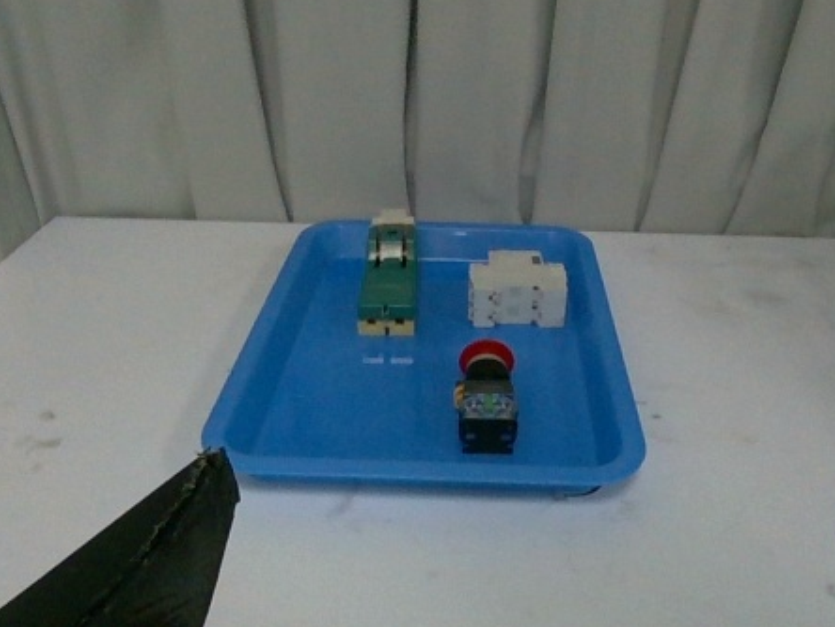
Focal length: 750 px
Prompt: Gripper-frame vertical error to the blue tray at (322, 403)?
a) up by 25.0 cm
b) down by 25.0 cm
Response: b) down by 25.0 cm

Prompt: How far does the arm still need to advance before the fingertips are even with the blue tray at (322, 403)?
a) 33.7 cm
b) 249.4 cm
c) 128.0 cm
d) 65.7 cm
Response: a) 33.7 cm

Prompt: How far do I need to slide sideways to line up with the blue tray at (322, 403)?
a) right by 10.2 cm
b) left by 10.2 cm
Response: b) left by 10.2 cm

